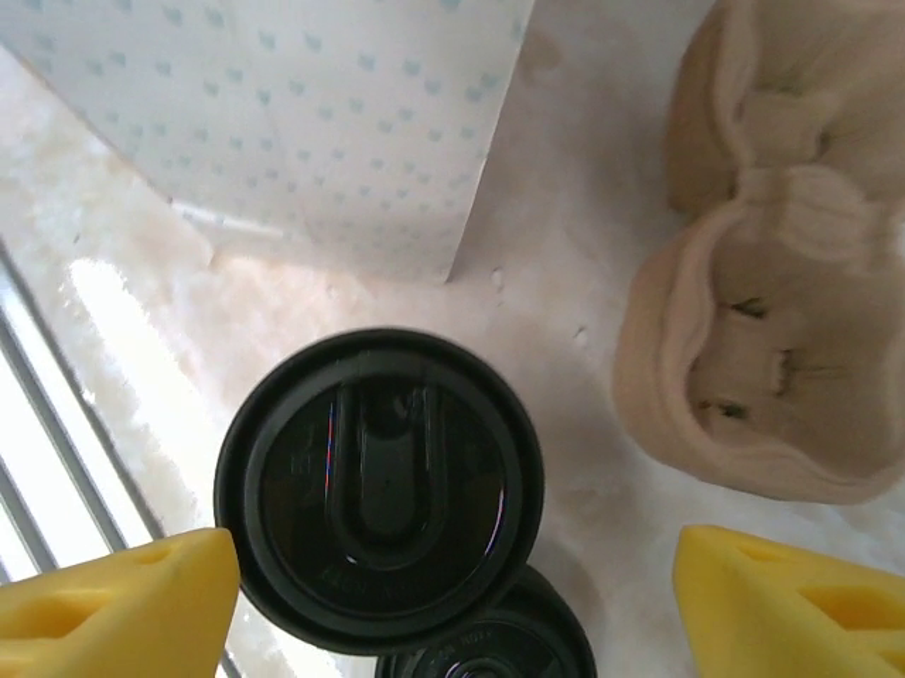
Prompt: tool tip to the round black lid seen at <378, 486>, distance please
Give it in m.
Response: Measured from the fingertips, the round black lid seen at <378, 486> is 0.062 m away.

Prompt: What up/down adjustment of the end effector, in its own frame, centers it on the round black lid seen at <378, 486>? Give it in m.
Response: In the gripper's own frame, the vertical correction needed to align with the round black lid seen at <378, 486> is 0.028 m down.

